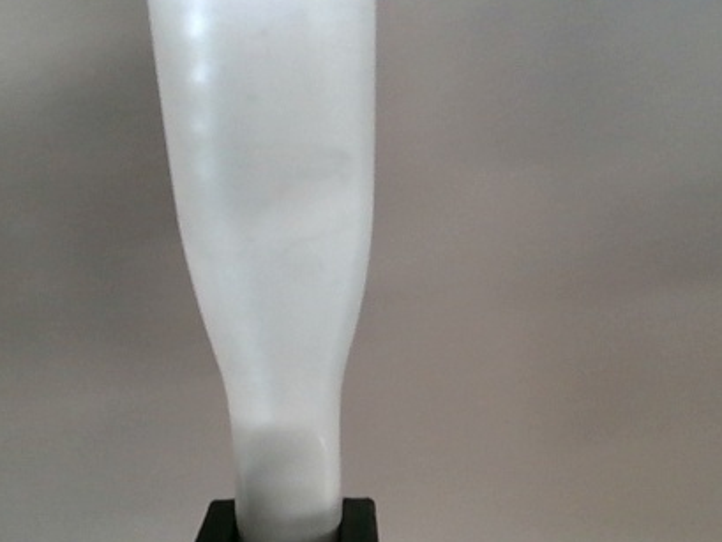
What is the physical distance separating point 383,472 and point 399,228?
0.437 feet

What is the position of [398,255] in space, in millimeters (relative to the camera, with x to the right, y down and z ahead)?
(16, -7, 298)

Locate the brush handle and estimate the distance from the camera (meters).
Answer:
[270,214], 0.141 meters

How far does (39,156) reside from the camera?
0.910 ft

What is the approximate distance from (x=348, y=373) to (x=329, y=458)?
167mm

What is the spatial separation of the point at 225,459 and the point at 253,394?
0.21m

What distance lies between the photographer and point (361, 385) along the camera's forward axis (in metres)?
0.33

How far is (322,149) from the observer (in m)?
0.14

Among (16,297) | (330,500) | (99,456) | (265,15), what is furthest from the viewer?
(99,456)

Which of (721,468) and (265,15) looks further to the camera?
(721,468)

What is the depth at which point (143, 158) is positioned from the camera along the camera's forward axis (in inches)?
10.97

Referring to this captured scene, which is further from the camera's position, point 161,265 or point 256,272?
point 161,265

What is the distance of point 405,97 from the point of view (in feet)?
0.89

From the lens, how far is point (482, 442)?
0.34 metres

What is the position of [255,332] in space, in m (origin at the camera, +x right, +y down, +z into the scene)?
(-0.023, 0.013, 0.147)

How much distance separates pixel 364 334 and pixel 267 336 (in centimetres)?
16.9

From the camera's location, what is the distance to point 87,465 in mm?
345

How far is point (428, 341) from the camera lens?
317mm
